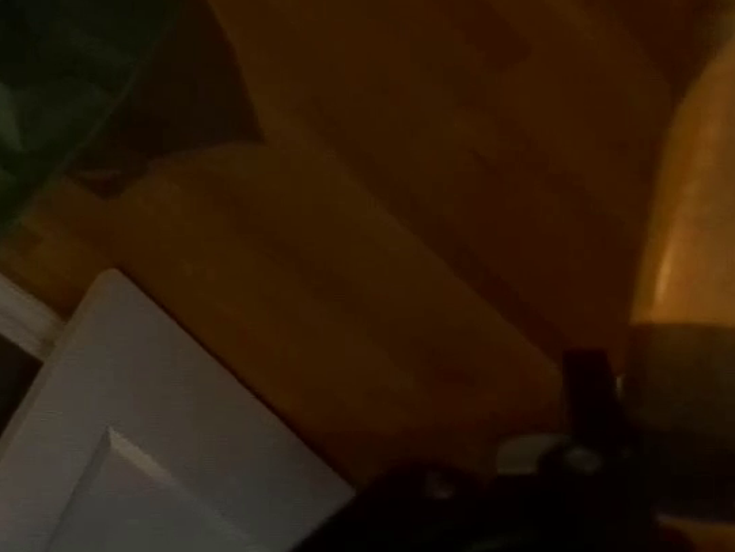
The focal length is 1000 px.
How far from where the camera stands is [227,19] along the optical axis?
1.144 meters

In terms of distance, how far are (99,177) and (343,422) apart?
0.525 meters

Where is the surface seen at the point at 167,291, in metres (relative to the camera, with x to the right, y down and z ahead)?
(-0.278, 0.023, 1.468)

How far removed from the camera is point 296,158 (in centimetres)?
125.6

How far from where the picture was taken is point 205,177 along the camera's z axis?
51.41 inches

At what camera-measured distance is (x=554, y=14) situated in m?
1.056

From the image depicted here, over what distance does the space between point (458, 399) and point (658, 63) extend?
2.053ft

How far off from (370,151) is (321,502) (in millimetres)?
636

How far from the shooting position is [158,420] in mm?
1417

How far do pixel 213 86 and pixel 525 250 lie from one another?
1.408 ft

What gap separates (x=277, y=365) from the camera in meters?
1.526

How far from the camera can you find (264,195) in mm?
1307

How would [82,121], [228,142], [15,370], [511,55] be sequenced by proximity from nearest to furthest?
[82,121]
[511,55]
[228,142]
[15,370]

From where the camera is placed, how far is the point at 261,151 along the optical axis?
4.135 ft

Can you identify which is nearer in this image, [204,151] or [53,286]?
[204,151]

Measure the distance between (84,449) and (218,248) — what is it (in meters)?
0.309

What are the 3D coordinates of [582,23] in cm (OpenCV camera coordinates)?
(23.0, -27.0, 105.6)

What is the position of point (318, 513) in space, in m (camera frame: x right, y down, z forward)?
(-0.075, 0.374, 1.583)

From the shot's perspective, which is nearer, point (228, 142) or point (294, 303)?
point (228, 142)

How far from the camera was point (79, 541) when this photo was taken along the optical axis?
1265mm

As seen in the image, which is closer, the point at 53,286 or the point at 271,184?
the point at 271,184

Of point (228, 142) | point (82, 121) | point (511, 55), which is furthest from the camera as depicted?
point (228, 142)

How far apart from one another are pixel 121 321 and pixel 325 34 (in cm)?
53.0
